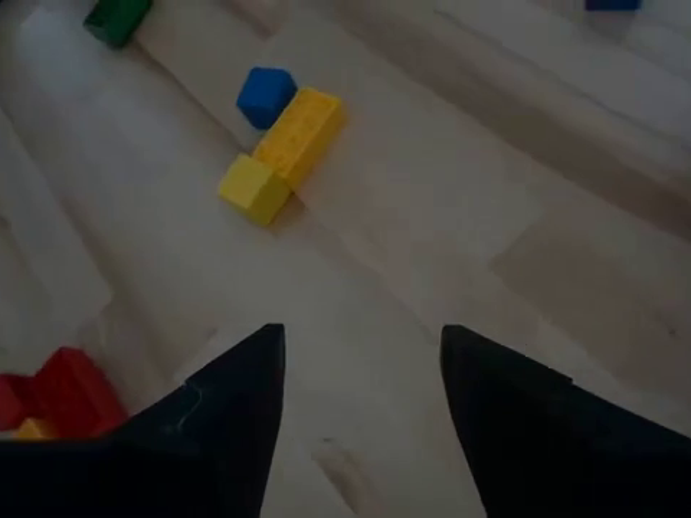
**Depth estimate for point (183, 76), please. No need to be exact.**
It's about 373 millimetres away.

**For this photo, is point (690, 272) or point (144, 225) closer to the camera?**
Point (690, 272), I think.

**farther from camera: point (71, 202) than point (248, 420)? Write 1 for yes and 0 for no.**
1

